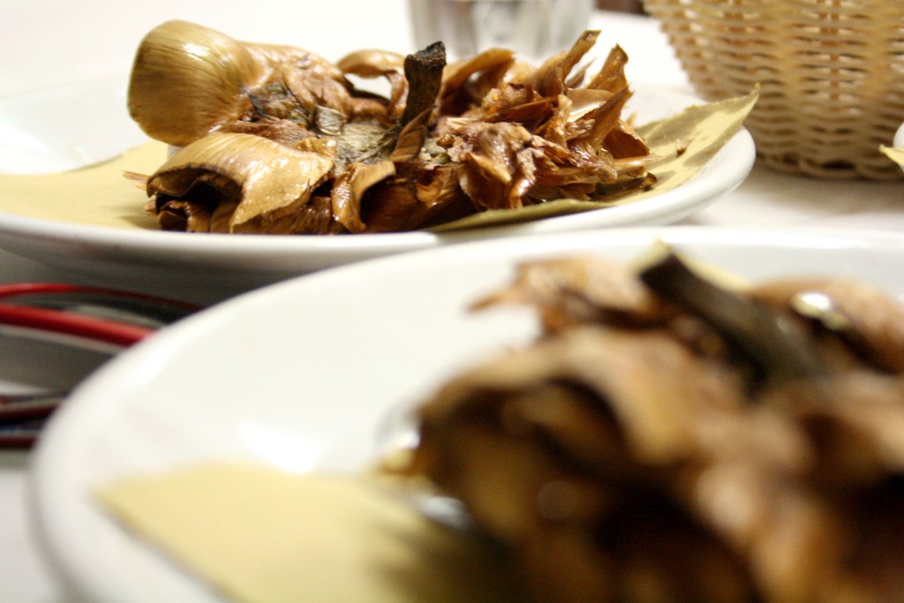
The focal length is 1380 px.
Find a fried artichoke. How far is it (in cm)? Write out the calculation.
Position in the image: (374, 133)
Edges: (132, 115), (642, 140)
Apparent span = sqrt((642 - 132)**2 + (140 - 115)**2) = 511 px
Real span ~ 14.0 cm
Distance = focal length * real span / apparent span = 1380 * 14.0 / 511 = 37.8 cm
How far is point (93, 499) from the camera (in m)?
0.22
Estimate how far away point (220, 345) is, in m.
0.25
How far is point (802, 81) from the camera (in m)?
0.44
